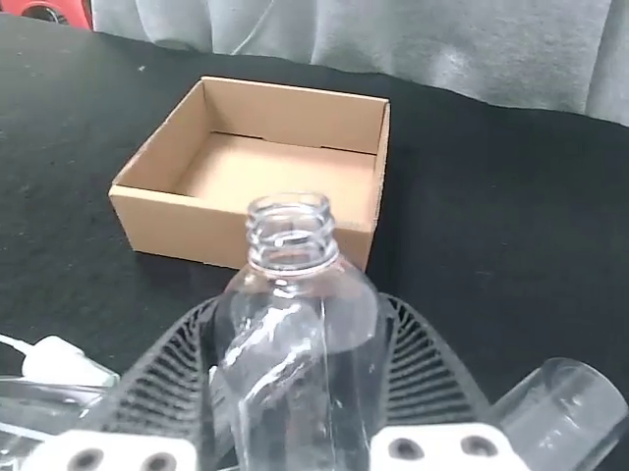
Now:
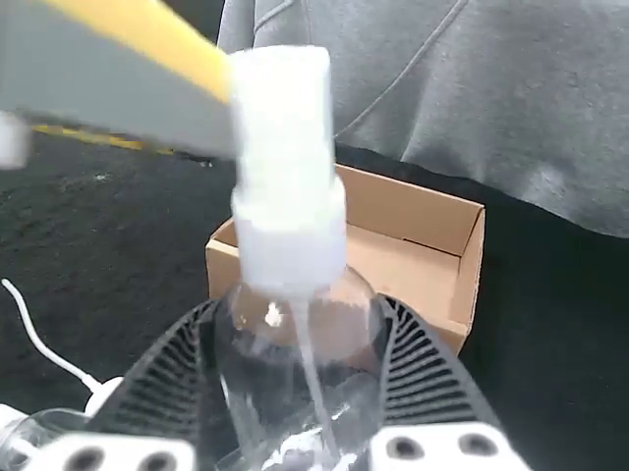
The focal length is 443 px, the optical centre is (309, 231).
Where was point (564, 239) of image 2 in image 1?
[470, 120]
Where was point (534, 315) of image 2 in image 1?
[442, 199]
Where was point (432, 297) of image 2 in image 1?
[348, 201]
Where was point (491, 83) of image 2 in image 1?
out of view
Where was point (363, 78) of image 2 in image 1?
out of view
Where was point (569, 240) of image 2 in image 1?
[475, 120]
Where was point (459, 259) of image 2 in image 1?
[375, 157]
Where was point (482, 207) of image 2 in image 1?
[386, 102]
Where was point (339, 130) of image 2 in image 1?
[243, 39]
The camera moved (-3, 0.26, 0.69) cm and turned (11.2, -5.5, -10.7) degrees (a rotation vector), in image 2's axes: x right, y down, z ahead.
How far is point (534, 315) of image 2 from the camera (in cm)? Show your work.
Same point in image 1: (442, 199)
Lens distortion: small
Corrected for the turn = (442, 199) rotated by (-11.2, 5.5, 10.7) degrees = (487, 317)
Parallax in x = 487 - 534 = -47 px
Pixels from centre = 487 - 309 = 178 px
Depth = (focal length * move right - pixels from centre * move ahead) / parallax = (443 * (-3) - 178 * 0.69) / (-47) = (-1329 - 122.82) / (-47) = -1451.82 / (-47) = 30.9 cm
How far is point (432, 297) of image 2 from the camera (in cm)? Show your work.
Same point in image 1: (348, 201)
Lens distortion: small
Corrected for the turn = (348, 201) rotated by (-11.2, 5.5, 10.7) degrees = (389, 300)
Parallax in x = 389 - 432 = -43 px
Pixels from centre = 389 - 309 = 80 px
Depth = (focal length * move right - pixels from centre * move ahead) / parallax = (443 * (-3) - 80 * 0.69) / (-43) = (-1329 - 55.2) / (-43) = -1384.2 / (-43) = 32.2 cm
